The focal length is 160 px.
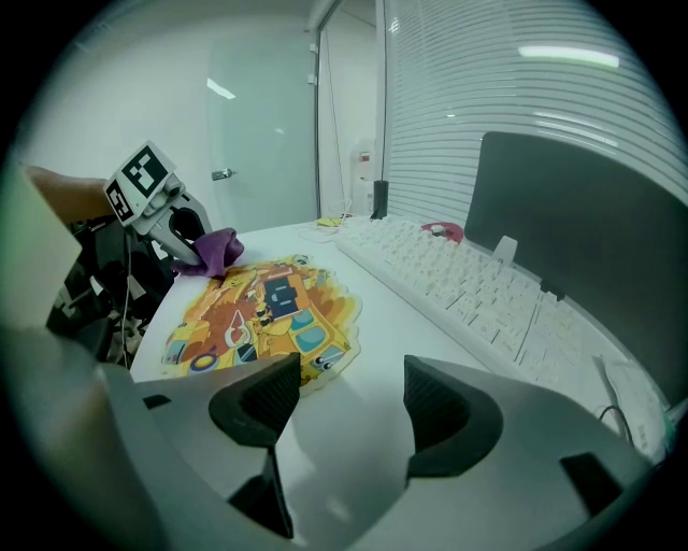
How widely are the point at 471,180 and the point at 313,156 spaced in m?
1.358

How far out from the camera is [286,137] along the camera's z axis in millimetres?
1057

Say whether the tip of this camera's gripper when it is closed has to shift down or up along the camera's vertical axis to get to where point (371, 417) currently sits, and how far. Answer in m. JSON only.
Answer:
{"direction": "down", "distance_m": 0.035}

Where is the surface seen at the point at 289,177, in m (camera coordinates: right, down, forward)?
(-0.499, -0.866, 1.251)

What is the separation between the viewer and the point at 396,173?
0.526m

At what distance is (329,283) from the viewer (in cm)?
20.1

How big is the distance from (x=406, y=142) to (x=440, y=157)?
150 millimetres

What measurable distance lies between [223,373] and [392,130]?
73.0 centimetres

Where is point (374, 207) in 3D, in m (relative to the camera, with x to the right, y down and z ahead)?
(0.083, -0.205, 0.458)

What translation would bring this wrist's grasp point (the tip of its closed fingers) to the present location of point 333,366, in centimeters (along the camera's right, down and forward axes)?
(-0.3, 1.5, 0.6)

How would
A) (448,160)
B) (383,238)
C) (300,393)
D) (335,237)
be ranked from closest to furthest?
(300,393) → (383,238) → (335,237) → (448,160)

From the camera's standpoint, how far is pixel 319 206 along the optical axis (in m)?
1.490

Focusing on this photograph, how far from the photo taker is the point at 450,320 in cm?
12.7

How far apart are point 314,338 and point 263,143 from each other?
1.581 meters

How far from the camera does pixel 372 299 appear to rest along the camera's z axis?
0.177 meters

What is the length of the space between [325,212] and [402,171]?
47.91 inches

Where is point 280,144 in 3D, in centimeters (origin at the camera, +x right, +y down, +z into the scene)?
(-55.3, -108.8, 107.6)

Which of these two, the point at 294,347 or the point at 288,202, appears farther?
the point at 288,202

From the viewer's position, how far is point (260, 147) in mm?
1033

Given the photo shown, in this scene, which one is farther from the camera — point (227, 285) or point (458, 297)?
point (227, 285)

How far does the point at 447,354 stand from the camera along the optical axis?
0.383 feet

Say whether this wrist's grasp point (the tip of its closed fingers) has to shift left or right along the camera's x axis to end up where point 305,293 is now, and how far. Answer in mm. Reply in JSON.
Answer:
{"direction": "left", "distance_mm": 41}

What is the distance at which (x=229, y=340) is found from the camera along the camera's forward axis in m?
0.123

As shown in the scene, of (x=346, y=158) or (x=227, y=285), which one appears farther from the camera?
(x=346, y=158)

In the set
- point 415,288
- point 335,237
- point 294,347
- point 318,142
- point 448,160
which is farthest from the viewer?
point 318,142

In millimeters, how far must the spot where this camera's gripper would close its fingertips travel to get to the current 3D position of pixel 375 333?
46

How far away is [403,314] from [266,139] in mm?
1602
